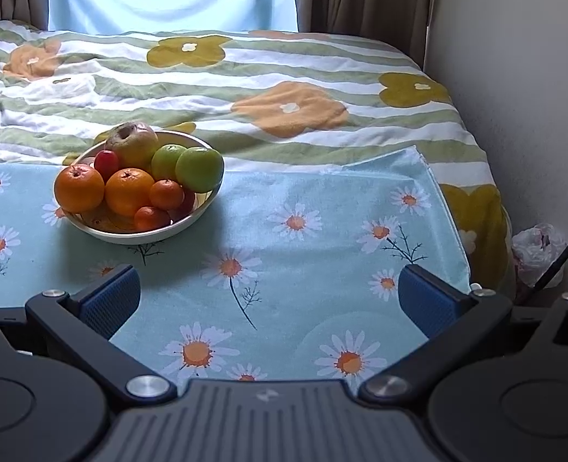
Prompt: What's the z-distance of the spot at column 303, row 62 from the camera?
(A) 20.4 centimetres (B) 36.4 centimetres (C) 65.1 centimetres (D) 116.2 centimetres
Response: D

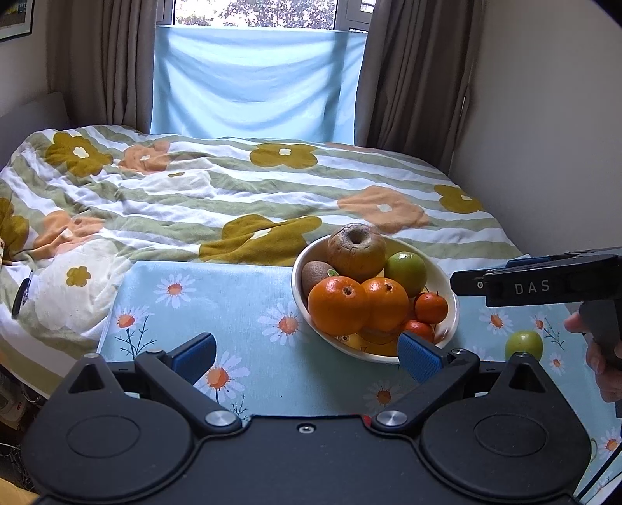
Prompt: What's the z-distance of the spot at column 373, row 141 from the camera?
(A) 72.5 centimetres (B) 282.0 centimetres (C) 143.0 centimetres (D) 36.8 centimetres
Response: C

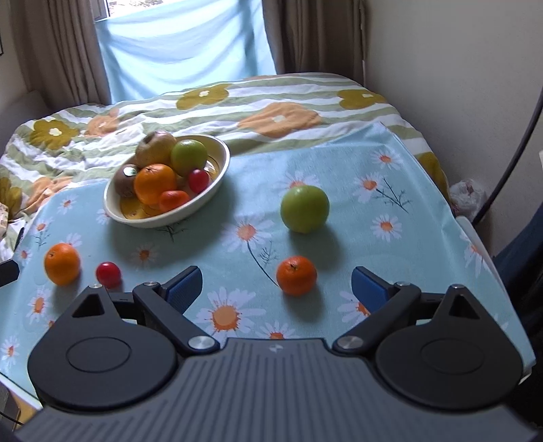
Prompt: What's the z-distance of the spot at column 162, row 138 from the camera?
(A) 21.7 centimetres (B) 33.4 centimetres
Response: B

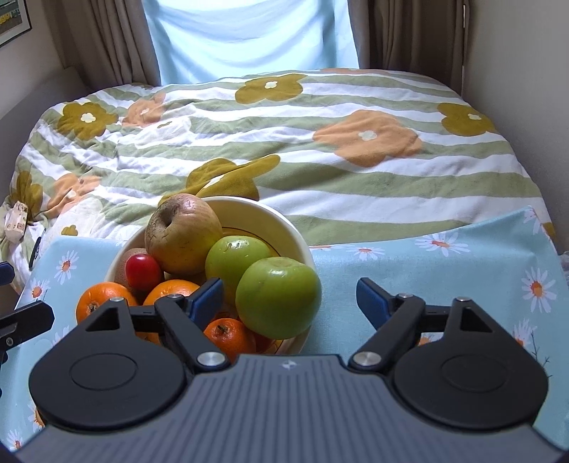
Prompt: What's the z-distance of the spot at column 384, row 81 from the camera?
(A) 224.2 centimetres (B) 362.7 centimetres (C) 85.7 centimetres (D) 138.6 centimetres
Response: C

